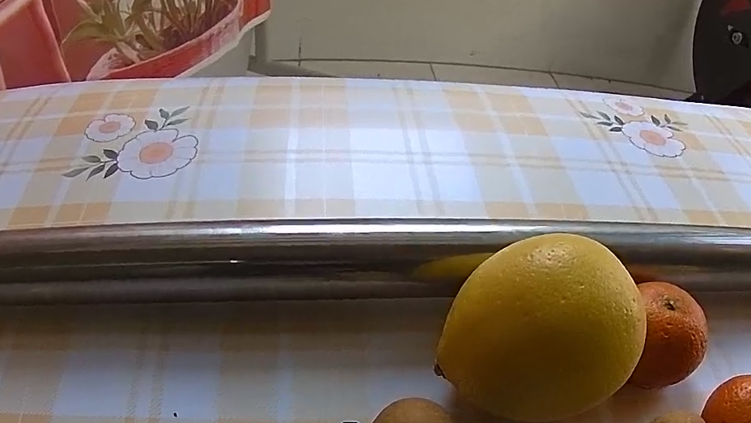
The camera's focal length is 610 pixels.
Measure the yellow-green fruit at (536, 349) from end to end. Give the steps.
Actual size ≈ 5.8 cm
Opposite edges: (508, 417), (585, 237)
Apparent size = √((585 - 508)² + (417 - 237)²) = 196 px
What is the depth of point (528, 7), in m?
1.244
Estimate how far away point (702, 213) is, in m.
0.283
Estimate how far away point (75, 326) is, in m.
0.192
